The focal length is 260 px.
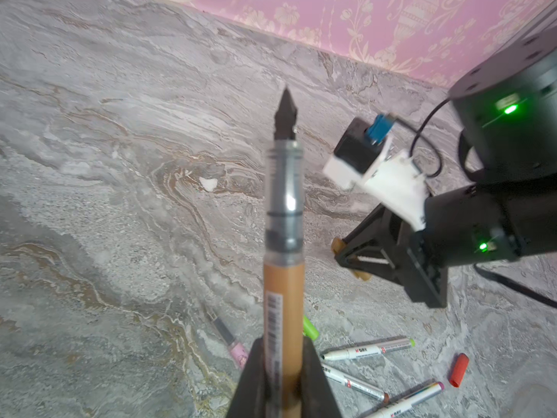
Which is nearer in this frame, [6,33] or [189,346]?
[189,346]

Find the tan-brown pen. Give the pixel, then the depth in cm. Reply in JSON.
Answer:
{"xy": [284, 295], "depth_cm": 6.8}

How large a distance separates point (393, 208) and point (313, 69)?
0.391 m

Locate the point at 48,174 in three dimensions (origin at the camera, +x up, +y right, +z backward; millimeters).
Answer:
(31, -220, -252)

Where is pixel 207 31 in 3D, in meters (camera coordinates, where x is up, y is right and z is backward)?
(0.276, -0.118, -0.425)

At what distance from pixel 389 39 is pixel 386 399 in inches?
25.64

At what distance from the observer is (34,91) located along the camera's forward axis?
27.8 cm

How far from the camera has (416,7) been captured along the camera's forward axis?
1.737 ft

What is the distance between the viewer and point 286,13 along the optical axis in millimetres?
496

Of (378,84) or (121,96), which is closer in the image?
(121,96)

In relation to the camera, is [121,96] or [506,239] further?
[121,96]

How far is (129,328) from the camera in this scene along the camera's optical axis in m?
0.227

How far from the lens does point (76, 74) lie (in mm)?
305

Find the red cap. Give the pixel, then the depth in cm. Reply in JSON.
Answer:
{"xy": [458, 369], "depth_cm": 32.9}

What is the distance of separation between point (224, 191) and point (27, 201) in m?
0.178

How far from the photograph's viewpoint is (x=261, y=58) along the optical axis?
0.449 metres

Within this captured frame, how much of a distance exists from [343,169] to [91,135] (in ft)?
0.882

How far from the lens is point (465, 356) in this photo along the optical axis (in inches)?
13.33

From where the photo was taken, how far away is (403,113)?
22.29 inches
